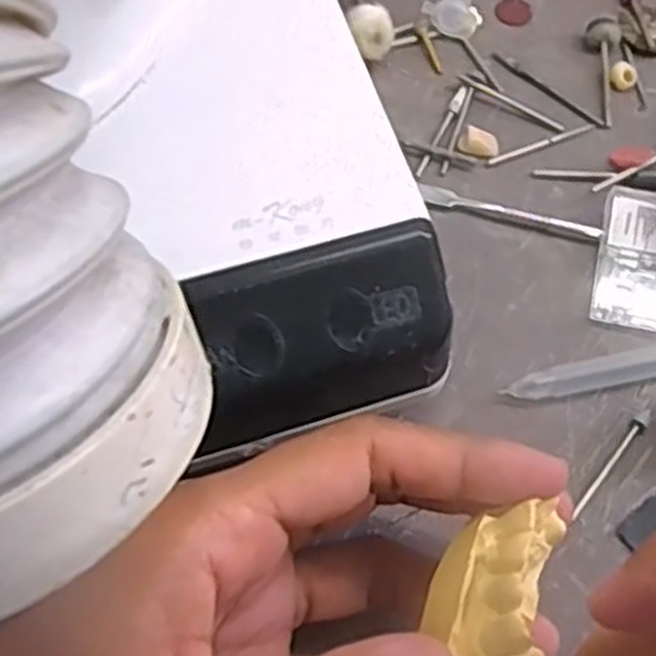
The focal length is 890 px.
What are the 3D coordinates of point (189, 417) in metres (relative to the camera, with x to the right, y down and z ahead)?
(-0.017, 0.011, 0.111)

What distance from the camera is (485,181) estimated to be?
0.30m

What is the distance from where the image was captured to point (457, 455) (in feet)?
0.62

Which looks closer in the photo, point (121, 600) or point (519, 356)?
point (121, 600)

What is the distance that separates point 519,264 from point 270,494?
137 millimetres

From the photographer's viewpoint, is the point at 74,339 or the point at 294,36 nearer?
the point at 74,339

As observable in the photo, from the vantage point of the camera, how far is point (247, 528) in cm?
17.7

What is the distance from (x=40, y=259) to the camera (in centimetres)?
9.2

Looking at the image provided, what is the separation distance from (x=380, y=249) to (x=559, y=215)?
0.356 ft

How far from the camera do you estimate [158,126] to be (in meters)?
0.22

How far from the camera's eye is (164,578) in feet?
0.56

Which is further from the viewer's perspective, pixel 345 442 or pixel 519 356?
pixel 519 356

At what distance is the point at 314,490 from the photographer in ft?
0.60

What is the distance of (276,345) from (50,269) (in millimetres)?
117

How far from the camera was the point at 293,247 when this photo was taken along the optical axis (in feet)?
0.68

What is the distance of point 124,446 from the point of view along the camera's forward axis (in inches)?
3.92

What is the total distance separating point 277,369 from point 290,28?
94 millimetres

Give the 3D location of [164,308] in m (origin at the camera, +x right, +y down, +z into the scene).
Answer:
(-0.020, -0.002, 0.111)

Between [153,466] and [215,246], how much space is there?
0.11 m

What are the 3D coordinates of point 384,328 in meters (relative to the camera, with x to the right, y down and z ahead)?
(0.013, 0.000, 0.210)

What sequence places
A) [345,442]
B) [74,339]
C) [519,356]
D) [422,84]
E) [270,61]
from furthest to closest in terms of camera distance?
[422,84]
[519,356]
[270,61]
[345,442]
[74,339]

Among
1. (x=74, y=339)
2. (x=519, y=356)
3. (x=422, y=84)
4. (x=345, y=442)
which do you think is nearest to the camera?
(x=74, y=339)

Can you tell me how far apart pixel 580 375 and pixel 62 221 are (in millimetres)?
193
